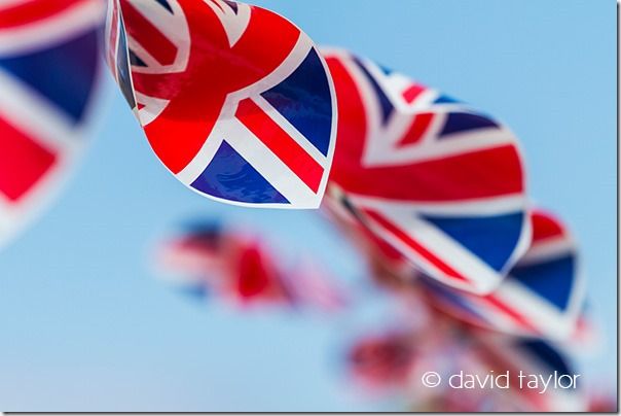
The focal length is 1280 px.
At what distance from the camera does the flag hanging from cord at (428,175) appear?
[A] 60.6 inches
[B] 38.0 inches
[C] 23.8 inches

B

